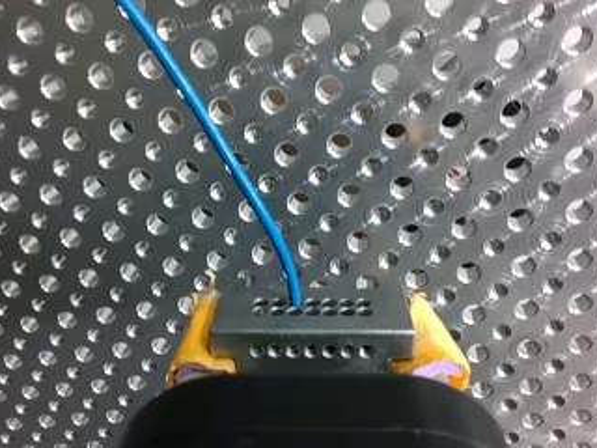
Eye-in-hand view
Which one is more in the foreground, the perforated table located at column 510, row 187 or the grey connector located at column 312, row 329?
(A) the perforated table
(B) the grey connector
B
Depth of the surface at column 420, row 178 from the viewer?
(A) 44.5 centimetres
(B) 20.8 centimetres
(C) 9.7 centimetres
B
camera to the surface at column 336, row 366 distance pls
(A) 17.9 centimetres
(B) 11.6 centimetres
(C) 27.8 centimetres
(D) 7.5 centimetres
B
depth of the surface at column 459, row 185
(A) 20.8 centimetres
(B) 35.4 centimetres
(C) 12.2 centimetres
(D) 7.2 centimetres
A
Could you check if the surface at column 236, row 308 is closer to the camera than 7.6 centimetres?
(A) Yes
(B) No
B
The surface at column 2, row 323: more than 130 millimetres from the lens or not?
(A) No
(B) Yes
B
